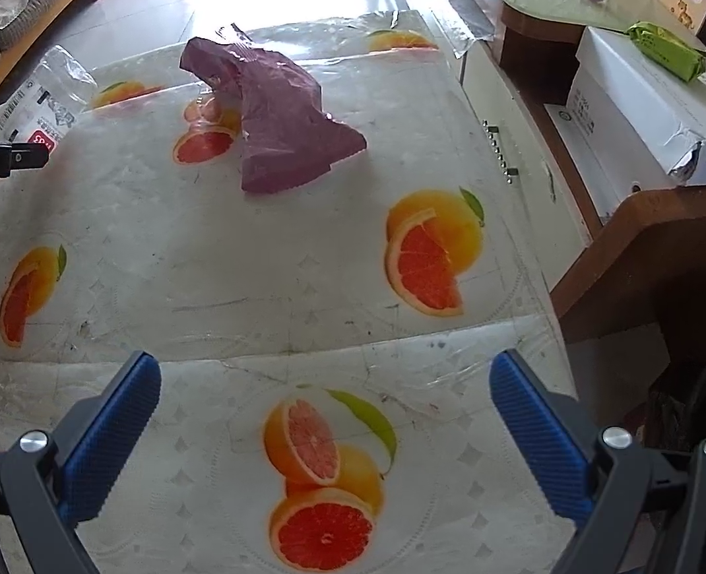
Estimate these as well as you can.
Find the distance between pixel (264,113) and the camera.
Its depth is about 20.7cm.
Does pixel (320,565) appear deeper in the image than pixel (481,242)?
No
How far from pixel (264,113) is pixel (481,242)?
About 13.6cm, straight-line.
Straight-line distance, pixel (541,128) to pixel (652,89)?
It's about 19.1cm.
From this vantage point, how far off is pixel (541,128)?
I'd estimate 48.2cm.
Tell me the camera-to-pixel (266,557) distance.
Roughly 13.7cm.
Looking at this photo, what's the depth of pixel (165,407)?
That's 16.6cm.
